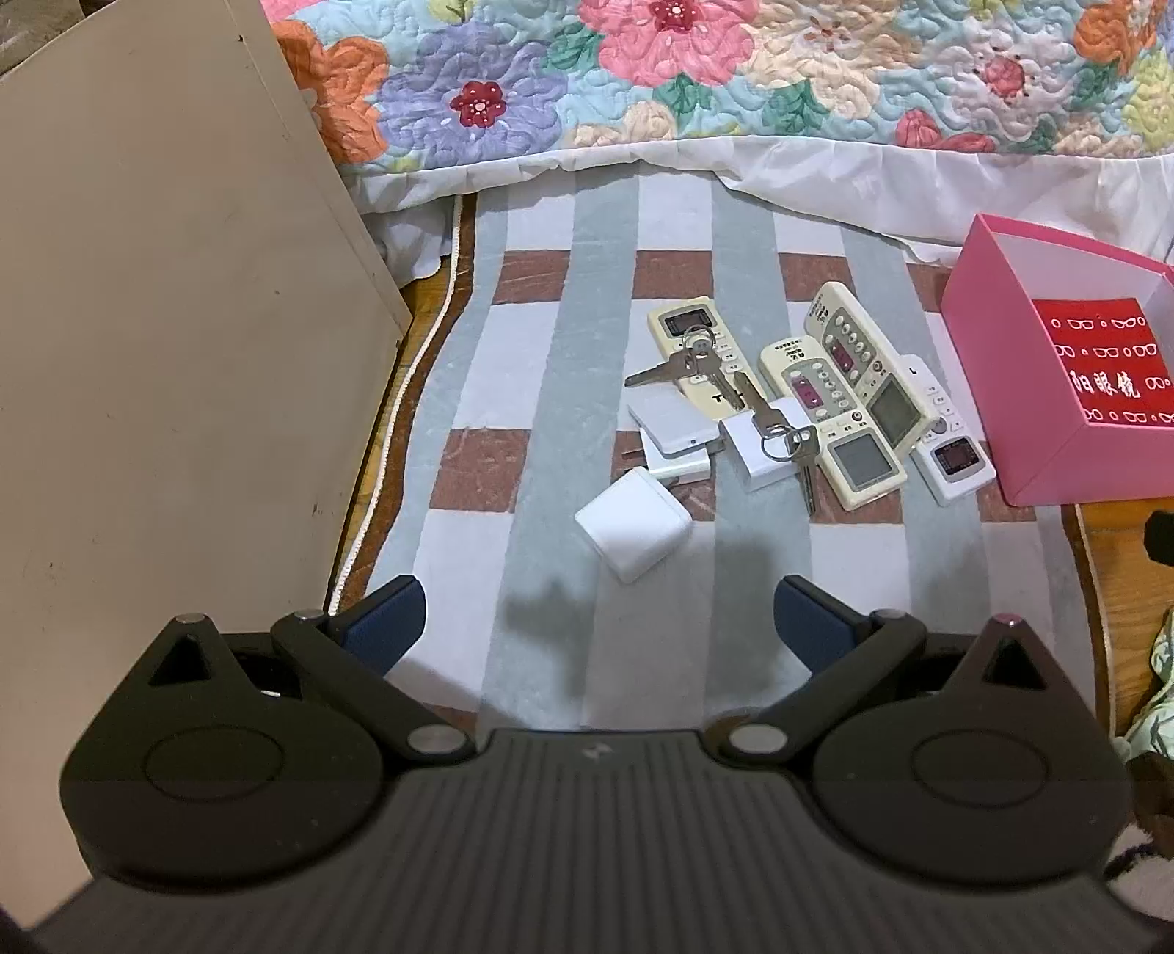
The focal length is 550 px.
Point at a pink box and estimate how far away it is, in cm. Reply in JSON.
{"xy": [1028, 441], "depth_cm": 28.5}
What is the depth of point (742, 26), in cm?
36.3
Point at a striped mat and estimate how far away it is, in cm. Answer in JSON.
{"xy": [529, 353], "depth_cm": 44.9}
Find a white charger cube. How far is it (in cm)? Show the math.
Position in the image: (633, 523)
Endpoints: (599, 552), (670, 494)
Apparent span = sqrt((670 - 599)**2 + (552 - 494)**2) = 92 px
Actual span ~ 5.5 cm
Distance = focal length * actual span / apparent span = 550 * 5.5 / 92 = 32.9 cm
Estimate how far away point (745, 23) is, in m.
0.359
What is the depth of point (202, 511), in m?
0.242
